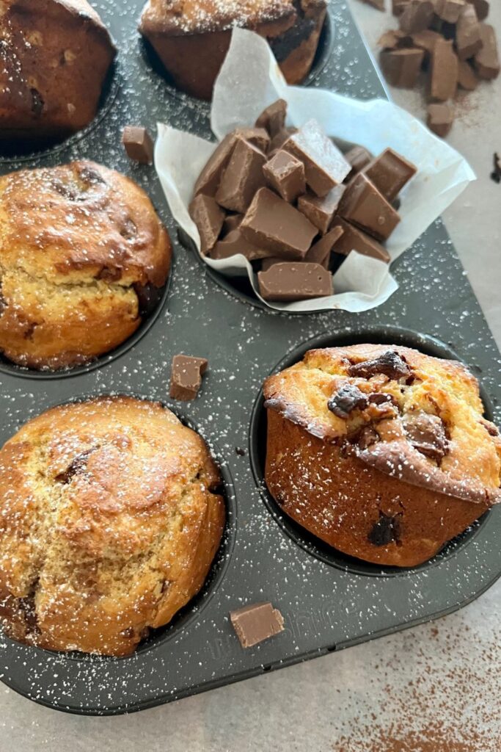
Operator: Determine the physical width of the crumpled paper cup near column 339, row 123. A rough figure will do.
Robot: 0.09 m
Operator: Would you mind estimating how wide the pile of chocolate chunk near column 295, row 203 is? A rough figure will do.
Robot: 0.06 m
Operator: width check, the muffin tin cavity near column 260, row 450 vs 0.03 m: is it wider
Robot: Yes
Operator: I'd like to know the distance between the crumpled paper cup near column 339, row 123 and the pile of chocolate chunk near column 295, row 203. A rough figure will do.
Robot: 0.04 m
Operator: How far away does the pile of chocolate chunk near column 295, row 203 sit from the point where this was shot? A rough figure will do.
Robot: 0.23 m
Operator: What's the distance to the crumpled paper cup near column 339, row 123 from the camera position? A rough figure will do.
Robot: 0.24 m
